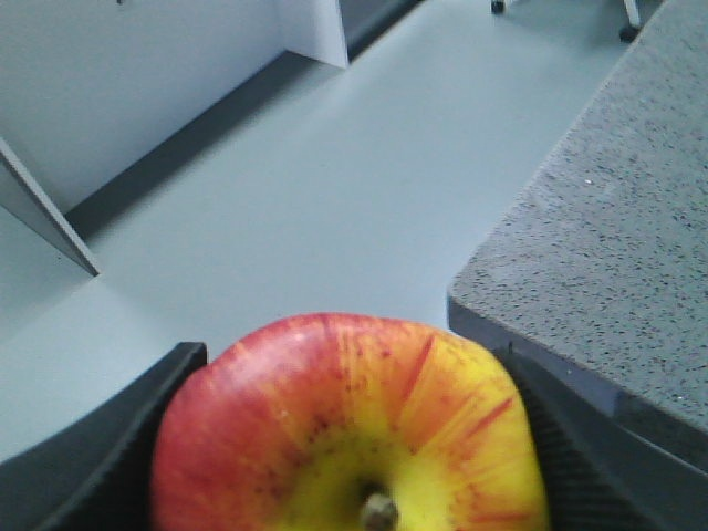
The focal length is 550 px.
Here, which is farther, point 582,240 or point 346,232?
point 346,232

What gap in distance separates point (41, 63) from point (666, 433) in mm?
1697

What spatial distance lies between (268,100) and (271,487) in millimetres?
2037

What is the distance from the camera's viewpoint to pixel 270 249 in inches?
60.06

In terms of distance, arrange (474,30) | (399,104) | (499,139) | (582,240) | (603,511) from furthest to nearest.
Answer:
1. (474,30)
2. (399,104)
3. (499,139)
4. (582,240)
5. (603,511)

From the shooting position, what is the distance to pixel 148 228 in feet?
5.405

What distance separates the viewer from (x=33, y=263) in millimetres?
1614

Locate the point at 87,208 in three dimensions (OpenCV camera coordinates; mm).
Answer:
(-845, -123, 1749)

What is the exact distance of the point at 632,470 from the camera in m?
0.072

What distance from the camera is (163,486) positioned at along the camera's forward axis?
0.082 m

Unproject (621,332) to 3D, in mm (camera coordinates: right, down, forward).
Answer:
(151, 48, 312)

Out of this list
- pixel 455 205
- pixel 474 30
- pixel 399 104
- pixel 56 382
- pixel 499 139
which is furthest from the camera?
pixel 474 30

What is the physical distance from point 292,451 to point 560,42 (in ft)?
7.186

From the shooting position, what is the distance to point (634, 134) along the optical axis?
420 millimetres

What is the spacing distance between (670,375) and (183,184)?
1659mm

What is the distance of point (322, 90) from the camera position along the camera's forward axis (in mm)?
2004

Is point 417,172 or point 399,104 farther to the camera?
point 399,104

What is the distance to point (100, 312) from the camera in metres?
1.463

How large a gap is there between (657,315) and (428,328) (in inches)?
10.65

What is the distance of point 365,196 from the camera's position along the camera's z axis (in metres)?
1.610

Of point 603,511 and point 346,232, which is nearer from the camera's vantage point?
point 603,511

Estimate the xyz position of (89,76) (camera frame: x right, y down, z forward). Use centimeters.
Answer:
(-78.2, -50.4, 162.8)

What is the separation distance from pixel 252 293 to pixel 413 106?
0.875 meters
